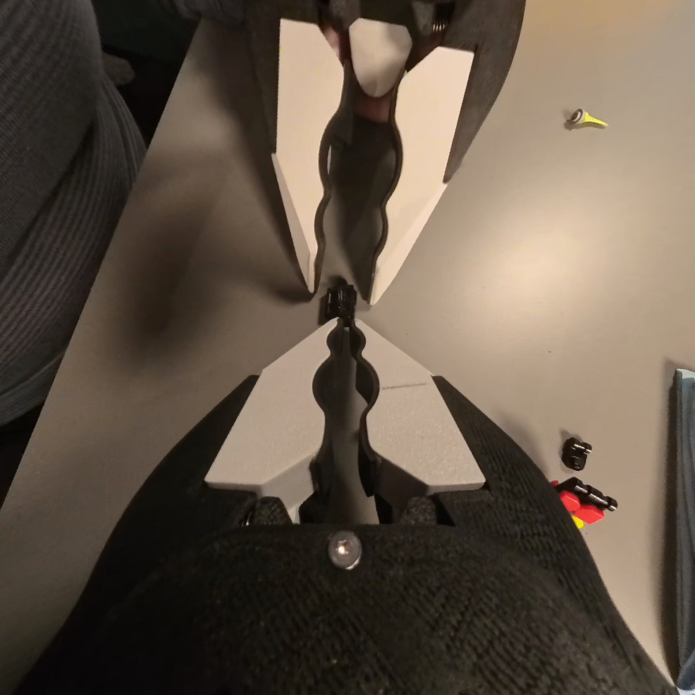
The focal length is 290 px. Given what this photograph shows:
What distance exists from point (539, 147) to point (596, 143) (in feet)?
0.113

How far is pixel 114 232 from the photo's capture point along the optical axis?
0.179m

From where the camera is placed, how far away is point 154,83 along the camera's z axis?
0.288 metres

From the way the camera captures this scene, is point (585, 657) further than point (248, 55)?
No

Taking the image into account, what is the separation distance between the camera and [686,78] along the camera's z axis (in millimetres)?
186

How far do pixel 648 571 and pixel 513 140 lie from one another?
23.6 cm

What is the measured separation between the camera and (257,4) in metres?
0.103

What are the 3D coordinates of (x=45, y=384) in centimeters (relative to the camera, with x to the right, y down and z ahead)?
(-22.2, 2.8, 21.5)

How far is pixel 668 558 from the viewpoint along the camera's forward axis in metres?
0.130

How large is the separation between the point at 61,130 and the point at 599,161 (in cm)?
30.1

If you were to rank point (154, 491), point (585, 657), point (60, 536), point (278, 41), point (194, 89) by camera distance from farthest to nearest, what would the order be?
point (194, 89) → point (60, 536) → point (278, 41) → point (154, 491) → point (585, 657)

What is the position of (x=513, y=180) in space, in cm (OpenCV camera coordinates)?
(10.0, -10.1, 17.6)

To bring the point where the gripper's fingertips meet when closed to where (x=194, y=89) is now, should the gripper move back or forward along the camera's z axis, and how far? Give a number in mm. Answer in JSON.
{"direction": "forward", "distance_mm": 47}

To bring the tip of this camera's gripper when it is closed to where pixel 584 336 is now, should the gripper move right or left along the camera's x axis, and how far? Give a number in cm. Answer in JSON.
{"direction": "right", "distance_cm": 12.5}

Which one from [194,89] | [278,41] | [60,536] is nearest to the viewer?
[278,41]

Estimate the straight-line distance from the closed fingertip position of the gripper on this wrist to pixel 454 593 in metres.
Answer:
0.121

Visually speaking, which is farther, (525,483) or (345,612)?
(525,483)

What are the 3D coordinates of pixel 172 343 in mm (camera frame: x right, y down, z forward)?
(-97, -2, 162)

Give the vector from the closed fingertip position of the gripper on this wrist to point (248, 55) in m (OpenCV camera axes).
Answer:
(-0.070, -0.192, 0.052)

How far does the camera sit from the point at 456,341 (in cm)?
15.6

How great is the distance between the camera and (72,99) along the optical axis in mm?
150

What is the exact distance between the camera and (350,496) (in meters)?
0.141

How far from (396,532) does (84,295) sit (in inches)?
9.44

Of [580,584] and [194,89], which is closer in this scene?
[580,584]

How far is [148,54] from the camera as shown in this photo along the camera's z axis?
11.12 inches

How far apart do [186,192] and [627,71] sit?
294 millimetres

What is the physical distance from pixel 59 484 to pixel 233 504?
15.3 centimetres
